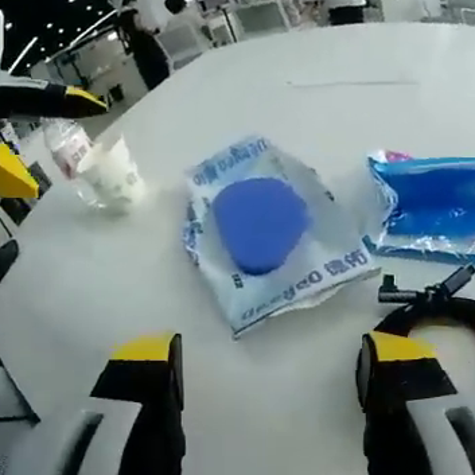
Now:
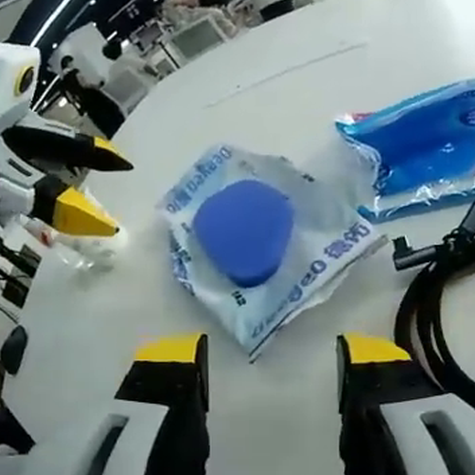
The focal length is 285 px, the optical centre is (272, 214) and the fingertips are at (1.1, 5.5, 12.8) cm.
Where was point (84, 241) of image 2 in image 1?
[105, 183]
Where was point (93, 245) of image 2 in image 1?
[114, 189]
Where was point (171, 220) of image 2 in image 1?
[194, 191]
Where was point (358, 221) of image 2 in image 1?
[360, 249]
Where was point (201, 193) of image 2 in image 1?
[228, 175]
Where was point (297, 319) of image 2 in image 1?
[286, 315]
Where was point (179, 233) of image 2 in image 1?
[198, 206]
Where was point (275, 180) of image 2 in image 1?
[299, 187]
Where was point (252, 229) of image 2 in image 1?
[265, 224]
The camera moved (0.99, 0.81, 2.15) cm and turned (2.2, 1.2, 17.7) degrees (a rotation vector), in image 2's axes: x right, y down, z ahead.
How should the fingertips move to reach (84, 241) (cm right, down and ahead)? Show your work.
Same point in image 1: (105, 183)
Lens distortion: too large to triangulate
Depth by eye ≈ 26.2 cm
Right of the camera ≈ -20.6 cm
Down from the camera ≈ 2.9 cm
From the fingertips = (right, down, depth) − fingertips = (-20.6, 2.9, 26.2) − (1.1, 5.5, 12.8) = (-21.7, -2.6, 13.4) cm
Is that point where the fingertips would close? no
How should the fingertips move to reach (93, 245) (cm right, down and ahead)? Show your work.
Same point in image 1: (114, 189)
Lens distortion: too large to triangulate
Depth by eye ≈ 27.0 cm
Right of the camera ≈ -19.8 cm
Down from the camera ≈ 3.4 cm
From the fingertips = (right, down, depth) − fingertips = (-19.8, 3.4, 27.0) − (1.1, 5.5, 12.8) = (-20.9, -2.1, 14.2) cm
Is that point where the fingertips would close? no
